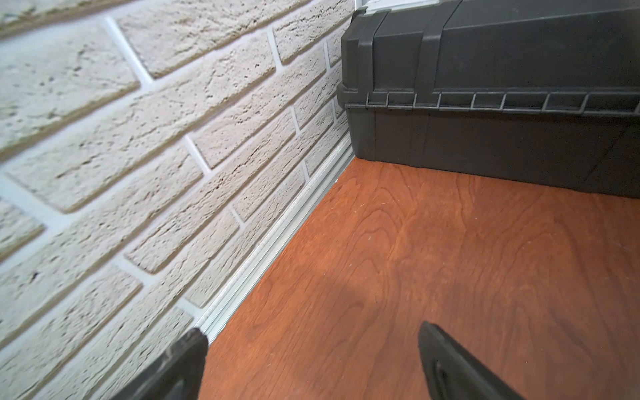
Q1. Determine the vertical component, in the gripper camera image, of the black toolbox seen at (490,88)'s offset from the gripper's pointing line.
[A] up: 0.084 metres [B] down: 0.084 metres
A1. A

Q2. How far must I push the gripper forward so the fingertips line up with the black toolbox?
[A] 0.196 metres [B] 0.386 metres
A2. A

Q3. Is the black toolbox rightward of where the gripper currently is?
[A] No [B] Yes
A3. B

